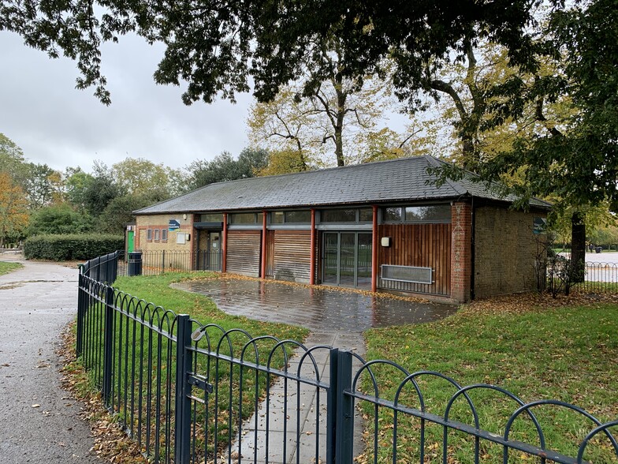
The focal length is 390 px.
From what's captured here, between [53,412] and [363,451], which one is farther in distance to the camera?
[53,412]

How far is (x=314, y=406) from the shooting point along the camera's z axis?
4.16m

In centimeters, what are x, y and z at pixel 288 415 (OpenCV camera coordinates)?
(-21, 181, 388)

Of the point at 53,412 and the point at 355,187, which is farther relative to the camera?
the point at 355,187

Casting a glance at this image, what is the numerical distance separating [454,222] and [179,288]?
9248mm

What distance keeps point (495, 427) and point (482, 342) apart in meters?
3.17

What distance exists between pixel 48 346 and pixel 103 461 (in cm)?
435

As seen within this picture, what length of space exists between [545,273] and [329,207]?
8.20 m

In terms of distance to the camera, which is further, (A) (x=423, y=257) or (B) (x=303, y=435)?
(A) (x=423, y=257)

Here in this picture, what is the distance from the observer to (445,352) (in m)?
6.05

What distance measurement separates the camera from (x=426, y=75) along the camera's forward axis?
31.9ft

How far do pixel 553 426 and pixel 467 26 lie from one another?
6798 millimetres

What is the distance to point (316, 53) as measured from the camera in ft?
30.0

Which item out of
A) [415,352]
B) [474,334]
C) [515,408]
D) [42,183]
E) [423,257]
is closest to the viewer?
[515,408]

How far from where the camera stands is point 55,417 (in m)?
4.10

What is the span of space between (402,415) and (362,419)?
47 cm

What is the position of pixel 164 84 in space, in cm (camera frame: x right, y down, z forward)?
(-325, -330, 883)

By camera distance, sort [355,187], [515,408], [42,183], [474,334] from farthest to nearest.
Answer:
1. [42,183]
2. [355,187]
3. [474,334]
4. [515,408]

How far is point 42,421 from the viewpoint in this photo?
3.98 metres

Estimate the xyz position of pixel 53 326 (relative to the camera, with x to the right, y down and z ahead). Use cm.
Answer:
(-523, 193, 805)

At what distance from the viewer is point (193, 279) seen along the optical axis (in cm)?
1634

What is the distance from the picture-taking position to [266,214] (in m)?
17.8

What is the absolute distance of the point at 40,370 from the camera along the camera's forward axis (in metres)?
5.47
